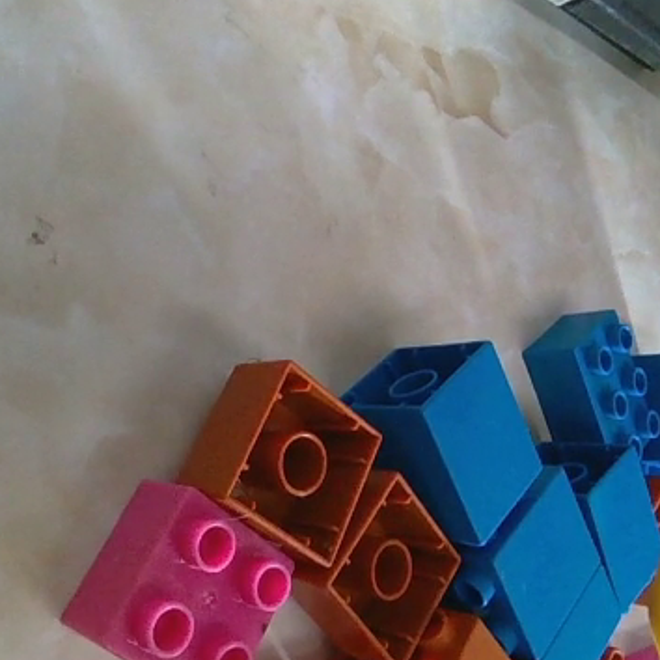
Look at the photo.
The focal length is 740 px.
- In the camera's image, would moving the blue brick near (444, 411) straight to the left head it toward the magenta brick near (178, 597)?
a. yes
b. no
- a
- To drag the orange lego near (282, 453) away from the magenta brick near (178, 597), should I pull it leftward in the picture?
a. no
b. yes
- a
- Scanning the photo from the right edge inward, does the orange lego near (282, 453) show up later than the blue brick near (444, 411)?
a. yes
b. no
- a
